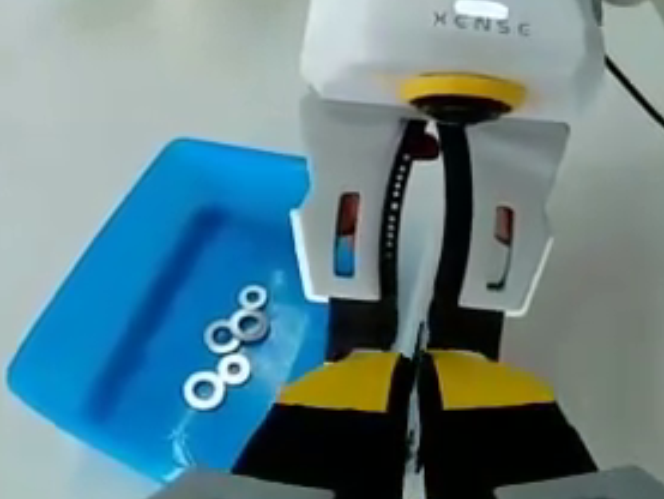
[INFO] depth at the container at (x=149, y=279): 0.265 metres
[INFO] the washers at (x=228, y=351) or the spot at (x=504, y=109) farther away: the washers at (x=228, y=351)
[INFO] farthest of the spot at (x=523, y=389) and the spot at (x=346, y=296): the spot at (x=346, y=296)
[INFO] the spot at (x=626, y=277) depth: 0.250 metres
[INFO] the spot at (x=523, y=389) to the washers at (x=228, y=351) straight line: 0.175 metres
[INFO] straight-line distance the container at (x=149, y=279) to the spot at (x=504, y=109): 0.219 metres
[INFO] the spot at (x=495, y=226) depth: 0.153 metres
